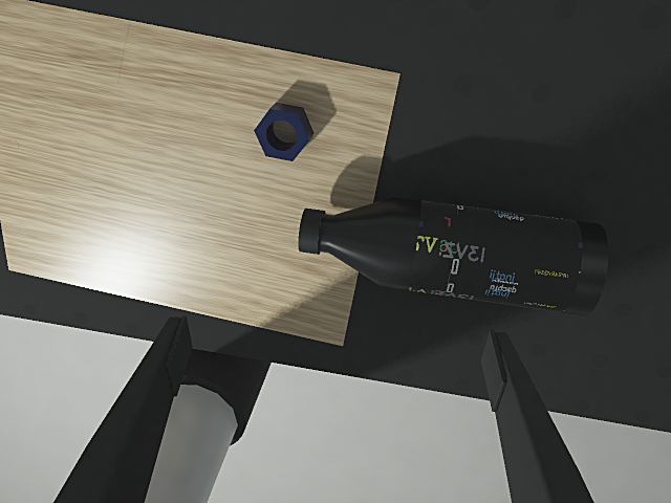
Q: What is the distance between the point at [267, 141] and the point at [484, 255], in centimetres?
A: 15.6
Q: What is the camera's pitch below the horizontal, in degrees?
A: 60
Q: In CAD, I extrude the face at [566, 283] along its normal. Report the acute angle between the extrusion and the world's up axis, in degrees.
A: 8
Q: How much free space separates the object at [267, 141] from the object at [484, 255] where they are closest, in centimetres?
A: 3.2
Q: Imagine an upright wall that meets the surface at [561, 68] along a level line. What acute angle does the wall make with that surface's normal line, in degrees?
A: 0
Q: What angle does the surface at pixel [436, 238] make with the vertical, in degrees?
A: 50
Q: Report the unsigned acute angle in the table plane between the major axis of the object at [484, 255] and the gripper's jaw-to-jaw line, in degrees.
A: 2
